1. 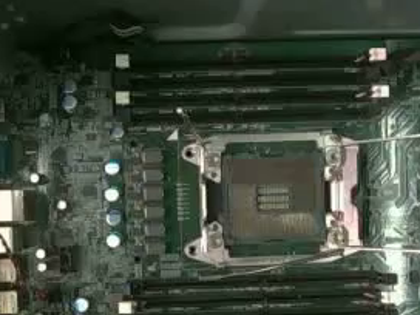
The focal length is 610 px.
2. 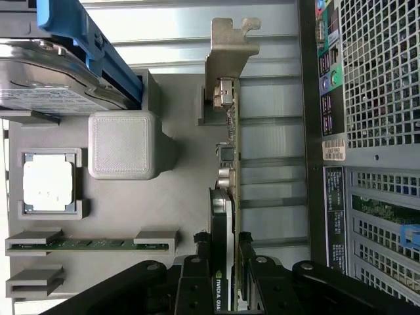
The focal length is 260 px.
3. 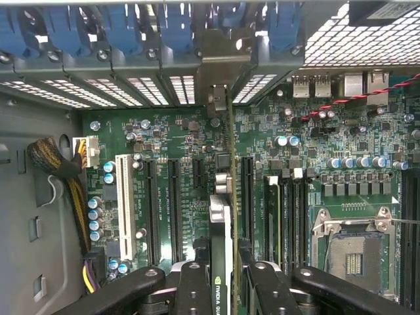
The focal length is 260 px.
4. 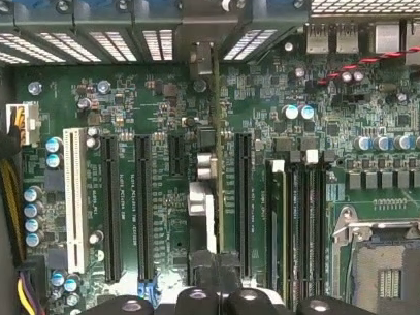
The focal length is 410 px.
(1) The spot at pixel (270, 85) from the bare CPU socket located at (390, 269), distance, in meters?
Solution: roughly 0.143 m
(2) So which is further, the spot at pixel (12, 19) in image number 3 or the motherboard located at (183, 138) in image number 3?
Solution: I'd go with the motherboard located at (183, 138) in image number 3.
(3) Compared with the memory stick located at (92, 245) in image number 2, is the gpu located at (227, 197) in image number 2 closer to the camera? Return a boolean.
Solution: True
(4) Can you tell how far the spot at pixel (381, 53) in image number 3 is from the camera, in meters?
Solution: About 0.159 m from the camera.
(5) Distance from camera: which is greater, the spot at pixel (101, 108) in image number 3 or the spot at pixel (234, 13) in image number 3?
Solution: That's the spot at pixel (101, 108) in image number 3.
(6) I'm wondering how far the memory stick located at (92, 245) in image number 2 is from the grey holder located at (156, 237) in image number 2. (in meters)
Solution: Close to 0.058 m.
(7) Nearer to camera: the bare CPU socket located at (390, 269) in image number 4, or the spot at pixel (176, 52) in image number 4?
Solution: The spot at pixel (176, 52) in image number 4 sits closer.
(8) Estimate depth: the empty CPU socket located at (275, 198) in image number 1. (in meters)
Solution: 0.353 m.
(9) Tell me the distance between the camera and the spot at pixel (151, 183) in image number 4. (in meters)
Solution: 0.250 m, roughly.
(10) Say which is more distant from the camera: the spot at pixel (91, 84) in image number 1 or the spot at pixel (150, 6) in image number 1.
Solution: The spot at pixel (91, 84) in image number 1 is further away.
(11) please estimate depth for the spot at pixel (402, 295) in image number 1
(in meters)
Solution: I'd estimate 0.355 m.
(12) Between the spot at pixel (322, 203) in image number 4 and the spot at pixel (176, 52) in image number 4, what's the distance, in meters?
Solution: 0.132 m
